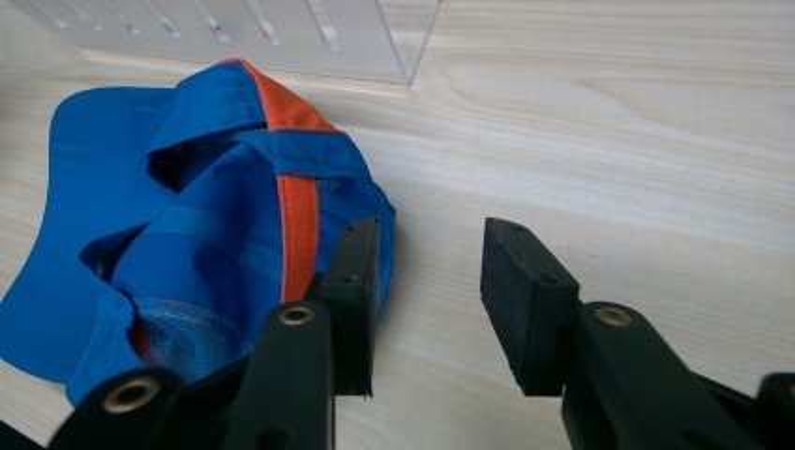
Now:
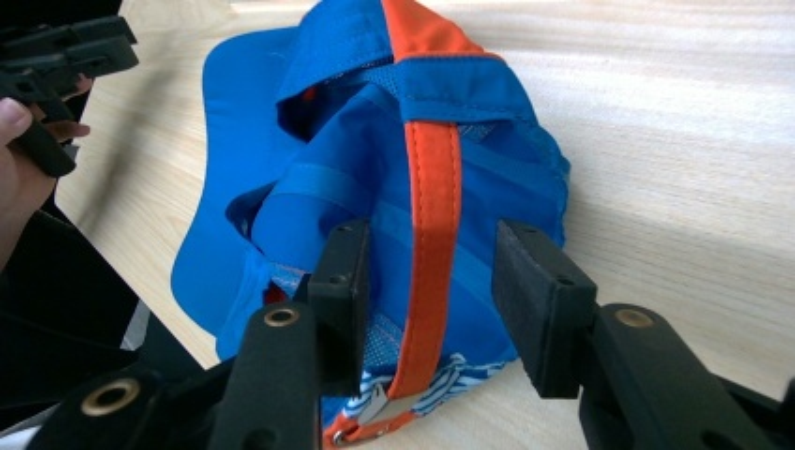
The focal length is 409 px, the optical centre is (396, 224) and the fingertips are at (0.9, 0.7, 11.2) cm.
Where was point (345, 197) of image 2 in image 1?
[218, 237]
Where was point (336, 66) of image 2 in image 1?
[212, 126]
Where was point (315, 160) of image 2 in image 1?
[190, 204]
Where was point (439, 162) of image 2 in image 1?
[303, 204]
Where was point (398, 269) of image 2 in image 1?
[265, 298]
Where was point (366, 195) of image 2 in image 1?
[236, 236]
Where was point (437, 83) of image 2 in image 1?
[301, 148]
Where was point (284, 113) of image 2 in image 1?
[153, 162]
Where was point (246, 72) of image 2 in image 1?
[112, 121]
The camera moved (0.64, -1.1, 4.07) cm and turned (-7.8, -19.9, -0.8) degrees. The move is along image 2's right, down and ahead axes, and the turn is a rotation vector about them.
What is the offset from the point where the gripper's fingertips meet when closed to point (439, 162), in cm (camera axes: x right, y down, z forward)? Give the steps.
In image 1: (303, 204)
Lens distortion: small, but the parallax is too slight for a reliable depth
Depth by eye ≈ 9.1 cm
Right of the camera = (x − centre x) × depth ÷ focal length = (439 − 396) × 9.1 ÷ 409 = 1.0 cm
Down from the camera = (y − centre y) × depth ÷ focal length = (162 − 224) × 9.1 ÷ 409 = -1.4 cm
From the fingertips = (right, down, depth) − fingertips = (1.0, -1.4, 9.1) − (0.9, 0.7, 11.2) = (0.1, -2.1, -2.1) cm
Between the fingers? no
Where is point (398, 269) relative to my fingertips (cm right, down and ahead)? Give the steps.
In image 1: (265, 298)
Lens distortion: small
Without the rotation = (265, 298) rotated by (7.8, 19.9, 0.8) degrees = (412, 238)
Parallax in y = 238 − 269 = -31 px
Pixels from centre = 238 − 224 = 14 px
Depth = (focal length × move down − pixels from centre × move ahead) ÷ parallax = (409 × (-1.1) − 14 × 4.07) ÷ (-31) = (-449.9 − 56.98) ÷ (-31) = -506.88 ÷ (-31) = 16.4 cm
Right of the camera = (x − centre x) × depth ÷ focal length = (398 − 396) × 16.4 ÷ 409 = 0.1 cm
Down from the camera = (y − centre y) × depth ÷ focal length = (269 − 224) × 16.4 ÷ 409 = 1.8 cm
From the fingertips = (right, down, depth) − fingertips = (0.1, 1.8, 16.4) − (0.9, 0.7, 11.2) = (-0.8, 1.1, 5.2) cm
Between the fingers? no
